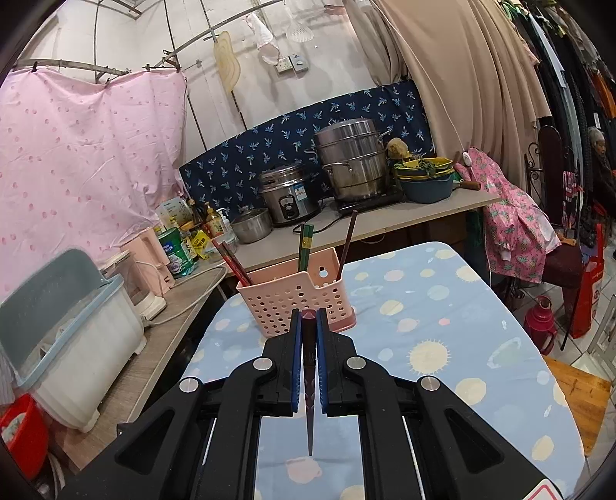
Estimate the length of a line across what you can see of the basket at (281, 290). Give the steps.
True size ≈ 18.0 cm
Opposite edges: (252, 315), (344, 286)
Size in the image = √((344 − 252)² + (315 − 286)²) = 96 px
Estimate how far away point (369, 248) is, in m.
0.873
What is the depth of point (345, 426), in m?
0.261
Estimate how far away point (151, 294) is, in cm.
65.9
